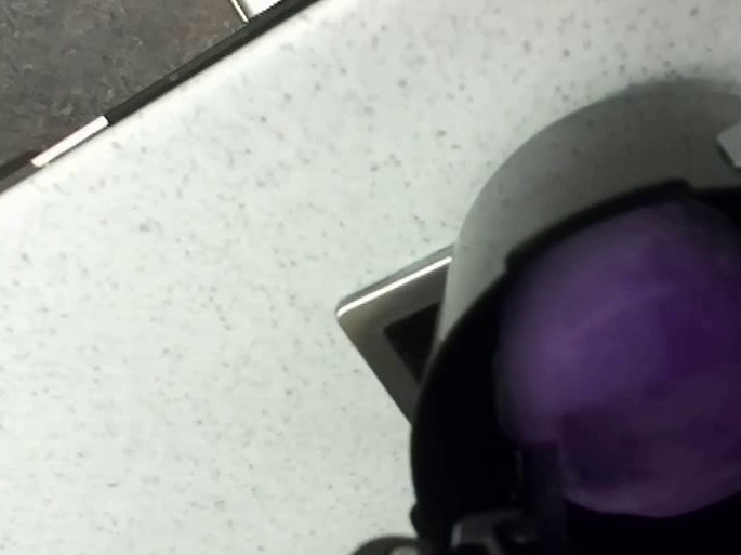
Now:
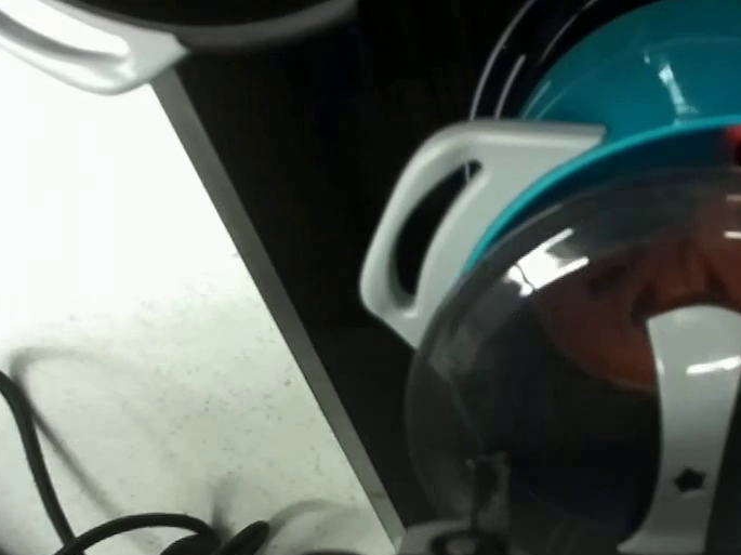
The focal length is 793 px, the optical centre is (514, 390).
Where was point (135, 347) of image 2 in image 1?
out of view
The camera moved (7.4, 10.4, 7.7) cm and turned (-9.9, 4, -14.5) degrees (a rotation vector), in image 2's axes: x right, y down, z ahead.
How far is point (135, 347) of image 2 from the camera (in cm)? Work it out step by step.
Match in image 1: out of view, so can't triangulate
Depth by eye ≈ 29.6 cm
